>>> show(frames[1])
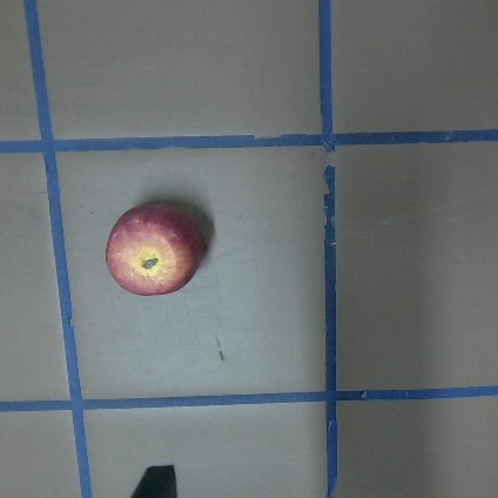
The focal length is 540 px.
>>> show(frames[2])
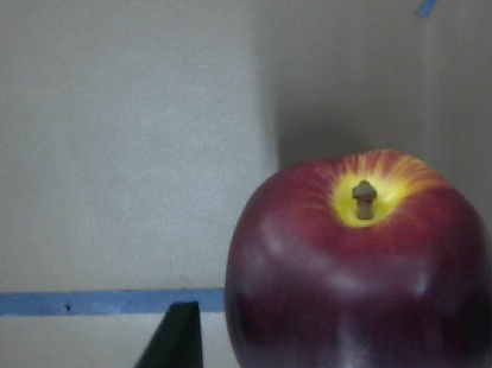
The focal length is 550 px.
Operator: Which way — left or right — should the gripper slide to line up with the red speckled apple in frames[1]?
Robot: Left.
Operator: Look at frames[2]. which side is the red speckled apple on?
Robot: Right.
